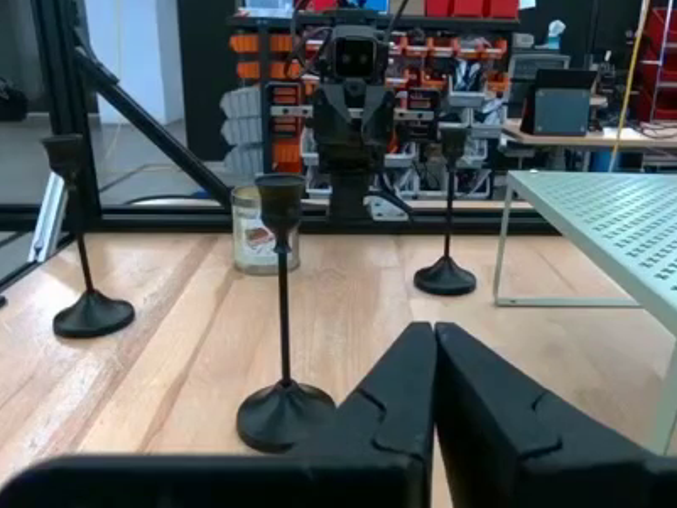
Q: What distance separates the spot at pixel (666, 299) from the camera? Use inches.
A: 9.3
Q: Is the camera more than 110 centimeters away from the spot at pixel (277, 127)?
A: Yes
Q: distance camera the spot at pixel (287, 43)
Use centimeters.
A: 256.1
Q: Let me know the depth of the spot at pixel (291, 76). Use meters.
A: 2.627
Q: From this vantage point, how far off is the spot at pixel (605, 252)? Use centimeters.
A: 29.8
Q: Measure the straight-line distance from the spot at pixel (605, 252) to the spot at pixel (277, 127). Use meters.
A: 2.561
